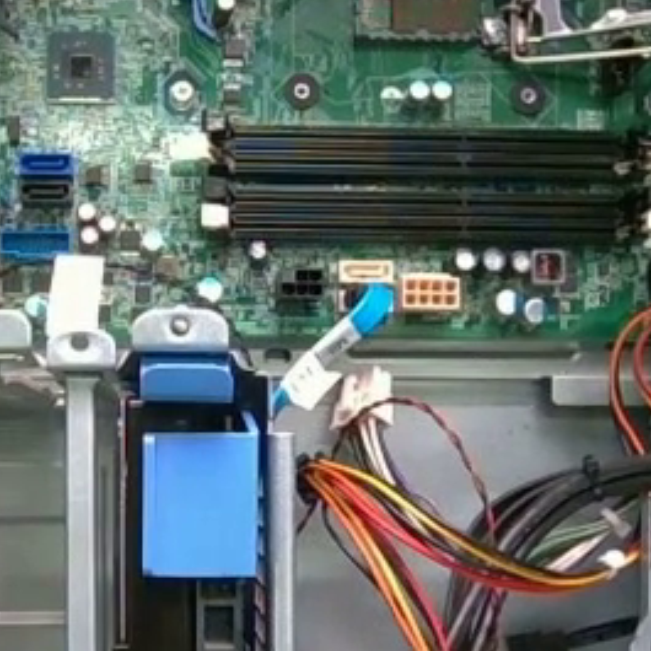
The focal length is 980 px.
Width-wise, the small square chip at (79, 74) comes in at 2.1 centimetres.
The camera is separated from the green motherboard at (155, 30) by 31.7 centimetres.
